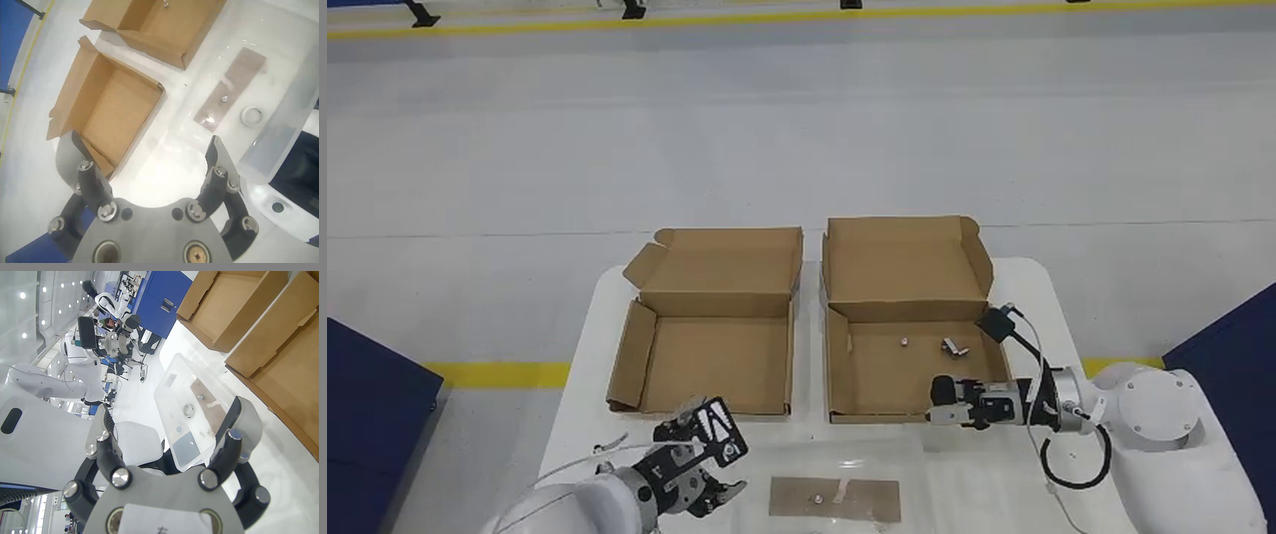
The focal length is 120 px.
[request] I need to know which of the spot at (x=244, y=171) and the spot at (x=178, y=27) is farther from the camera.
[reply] spot at (x=178, y=27)
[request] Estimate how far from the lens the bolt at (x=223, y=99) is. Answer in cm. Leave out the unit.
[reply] 29.0
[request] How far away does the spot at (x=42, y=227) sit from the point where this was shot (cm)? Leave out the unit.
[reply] 181.6
